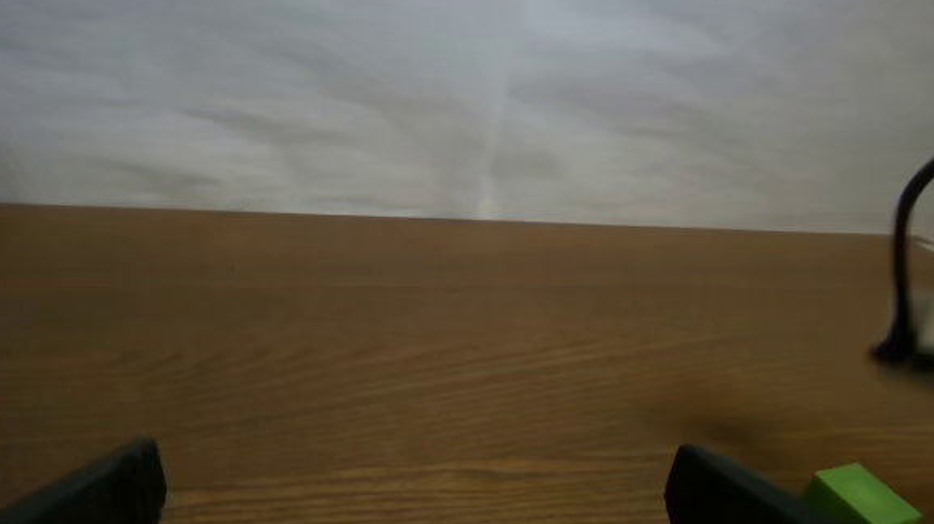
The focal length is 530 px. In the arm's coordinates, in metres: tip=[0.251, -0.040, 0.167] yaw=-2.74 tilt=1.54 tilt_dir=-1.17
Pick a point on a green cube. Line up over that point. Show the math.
Green cube: pixel (847, 492)
Going straight down, the gripper lands: below the picture
Error right in the picture: about 0.196 m
Error up in the picture: about 0.090 m
Picture right, in the arm's axes = (cos(yaw), sin(yaw)) = (cos(-2.74), sin(-2.74)) = (-0.920, -0.391)
Picture up, in the arm's axes = (-sin(yaw), cos(yaw)) = (0.391, -0.920)
Move = error right * picture right + error up * picture up = 0.196 * (-0.920, -0.391) + 0.090 * (0.391, -0.920) = (-0.145, -0.159) m
New position = tip + move = (0.251, -0.040) + (-0.145, -0.159) = (0.106, -0.199) m
Length of the move = sqrt((-0.145)^2 + (-0.159)^2) = 0.215 m
Lined up already (within 0.02 m)? 0.215 >= 0.02, so no
